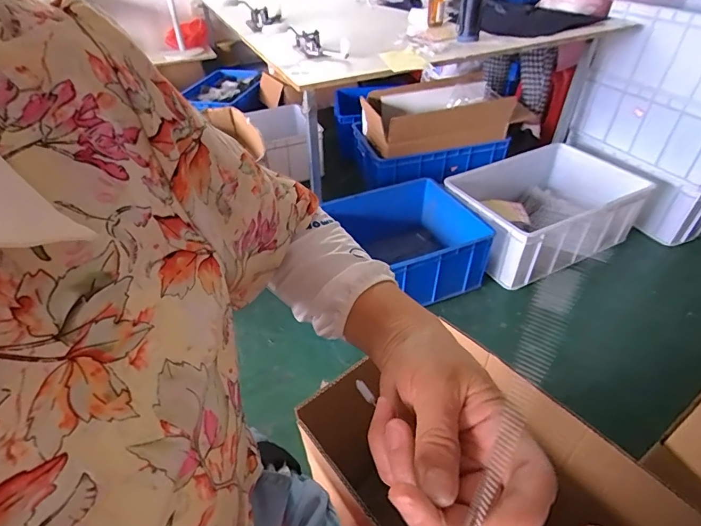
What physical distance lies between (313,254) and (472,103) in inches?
58.99

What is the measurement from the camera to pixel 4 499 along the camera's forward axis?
0.129 meters

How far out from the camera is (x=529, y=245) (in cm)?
132.5

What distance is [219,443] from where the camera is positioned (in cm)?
19.7

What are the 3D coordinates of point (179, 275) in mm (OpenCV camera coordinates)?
(-89, 6, 209)

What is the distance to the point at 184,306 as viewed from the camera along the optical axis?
203 mm

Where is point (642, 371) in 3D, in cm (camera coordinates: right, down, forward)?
(93.0, 34.6, 138.2)

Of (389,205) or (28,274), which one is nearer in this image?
(28,274)

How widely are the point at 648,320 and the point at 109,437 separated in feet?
5.712

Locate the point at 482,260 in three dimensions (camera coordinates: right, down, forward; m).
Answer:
(0.431, -0.009, 1.387)

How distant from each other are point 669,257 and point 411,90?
117.4cm

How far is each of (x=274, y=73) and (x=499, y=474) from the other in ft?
8.135

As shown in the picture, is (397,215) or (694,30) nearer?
(694,30)

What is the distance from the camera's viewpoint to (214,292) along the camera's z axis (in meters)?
0.231

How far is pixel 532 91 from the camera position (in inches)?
69.93

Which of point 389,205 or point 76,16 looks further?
point 389,205

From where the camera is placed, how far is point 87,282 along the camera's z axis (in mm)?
153

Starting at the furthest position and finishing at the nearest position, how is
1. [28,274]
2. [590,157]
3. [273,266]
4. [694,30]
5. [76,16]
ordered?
1. [590,157]
2. [694,30]
3. [273,266]
4. [76,16]
5. [28,274]

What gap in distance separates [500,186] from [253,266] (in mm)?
1563

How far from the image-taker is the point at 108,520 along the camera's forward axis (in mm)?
142

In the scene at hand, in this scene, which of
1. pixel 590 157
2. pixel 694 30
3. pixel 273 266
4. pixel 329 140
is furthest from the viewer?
pixel 329 140

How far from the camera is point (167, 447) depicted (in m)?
0.165

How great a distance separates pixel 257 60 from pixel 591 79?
180.0 centimetres
